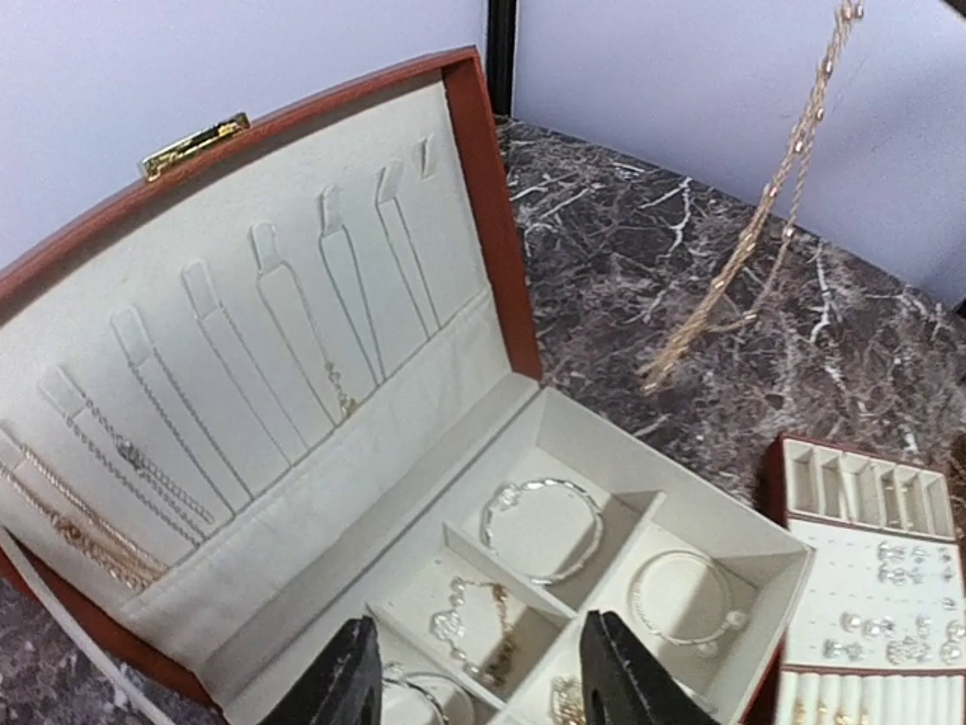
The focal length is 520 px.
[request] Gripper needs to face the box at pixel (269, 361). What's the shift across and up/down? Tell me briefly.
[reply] Just 3 inches to the left and 1 inch up.
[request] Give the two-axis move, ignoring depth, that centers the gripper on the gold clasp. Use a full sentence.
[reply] 3 inches to the left and 4 inches up should do it.
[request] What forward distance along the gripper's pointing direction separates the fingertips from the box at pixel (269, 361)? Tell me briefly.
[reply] I'd say 4 inches.
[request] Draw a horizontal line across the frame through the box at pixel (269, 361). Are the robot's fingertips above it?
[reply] No.
